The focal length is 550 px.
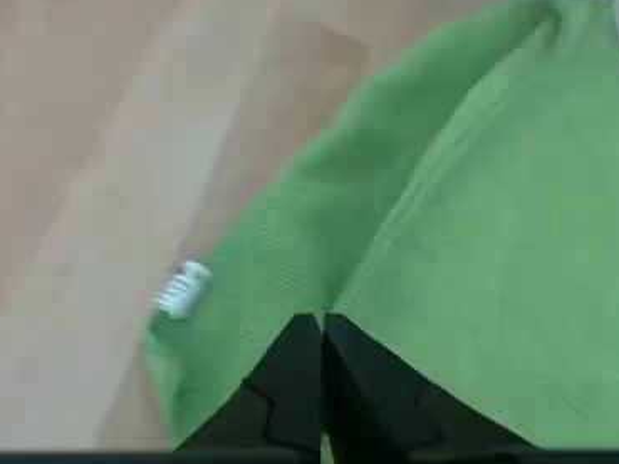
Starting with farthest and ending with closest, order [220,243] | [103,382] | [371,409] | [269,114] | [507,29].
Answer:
[507,29] → [269,114] → [220,243] → [103,382] → [371,409]

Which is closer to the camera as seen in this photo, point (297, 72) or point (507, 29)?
point (297, 72)

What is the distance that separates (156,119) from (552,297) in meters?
0.184

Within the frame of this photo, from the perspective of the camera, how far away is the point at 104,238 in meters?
0.200

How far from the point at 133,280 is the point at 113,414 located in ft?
0.157

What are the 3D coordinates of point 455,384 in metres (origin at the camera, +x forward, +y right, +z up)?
(0.210, 0.055, -0.058)

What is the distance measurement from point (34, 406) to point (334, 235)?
0.125 metres

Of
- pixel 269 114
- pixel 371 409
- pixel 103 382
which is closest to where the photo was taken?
pixel 371 409

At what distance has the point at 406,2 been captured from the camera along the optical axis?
0.994ft

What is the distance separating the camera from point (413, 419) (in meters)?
0.065

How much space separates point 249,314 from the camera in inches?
7.79

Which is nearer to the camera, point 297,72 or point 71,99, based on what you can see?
point 71,99

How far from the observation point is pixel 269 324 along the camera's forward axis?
19.7 cm

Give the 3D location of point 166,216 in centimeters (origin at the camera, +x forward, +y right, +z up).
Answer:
(21.0, -5.6, 0.6)

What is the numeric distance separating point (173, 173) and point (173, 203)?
0.014 metres

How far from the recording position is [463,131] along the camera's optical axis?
25.7 centimetres

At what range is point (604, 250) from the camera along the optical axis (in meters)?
0.255

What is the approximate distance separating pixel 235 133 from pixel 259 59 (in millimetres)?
45

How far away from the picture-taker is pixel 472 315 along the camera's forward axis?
0.223 m

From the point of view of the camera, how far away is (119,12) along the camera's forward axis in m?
0.248

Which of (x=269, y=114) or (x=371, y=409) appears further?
(x=269, y=114)

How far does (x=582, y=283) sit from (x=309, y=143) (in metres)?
0.134

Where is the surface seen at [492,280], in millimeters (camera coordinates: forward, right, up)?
(232, 76, -20)
